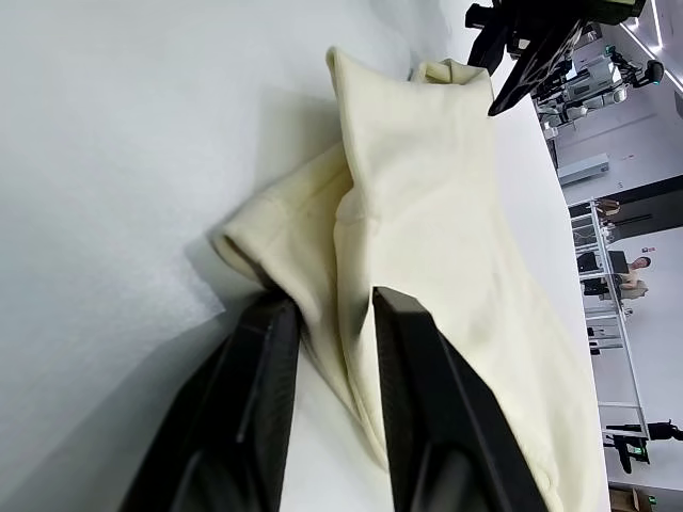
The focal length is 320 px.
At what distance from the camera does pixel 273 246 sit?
89 millimetres

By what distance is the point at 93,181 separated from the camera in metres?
0.063

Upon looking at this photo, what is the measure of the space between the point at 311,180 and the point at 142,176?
0.046 metres

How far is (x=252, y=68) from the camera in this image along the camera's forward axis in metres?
0.099

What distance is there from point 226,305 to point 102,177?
36 mm

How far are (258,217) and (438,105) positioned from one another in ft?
0.519

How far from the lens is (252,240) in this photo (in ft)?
0.282

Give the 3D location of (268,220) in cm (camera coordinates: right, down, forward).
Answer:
(-2.0, -1.5, 9.0)

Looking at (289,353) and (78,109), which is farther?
(289,353)

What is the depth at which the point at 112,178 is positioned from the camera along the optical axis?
2.55 inches

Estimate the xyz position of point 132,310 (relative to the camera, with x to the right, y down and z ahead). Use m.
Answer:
(-0.041, 0.007, 0.065)

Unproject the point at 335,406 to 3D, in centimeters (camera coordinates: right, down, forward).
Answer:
(-0.2, 4.0, 9.8)

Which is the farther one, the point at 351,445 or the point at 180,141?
the point at 351,445

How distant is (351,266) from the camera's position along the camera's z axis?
98mm

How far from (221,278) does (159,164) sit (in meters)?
0.029

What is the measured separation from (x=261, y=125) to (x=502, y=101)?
229mm

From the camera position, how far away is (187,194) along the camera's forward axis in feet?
0.253

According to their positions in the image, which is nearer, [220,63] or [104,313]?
[104,313]

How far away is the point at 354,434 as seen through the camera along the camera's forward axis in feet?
0.337

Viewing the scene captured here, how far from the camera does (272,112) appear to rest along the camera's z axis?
0.327 feet
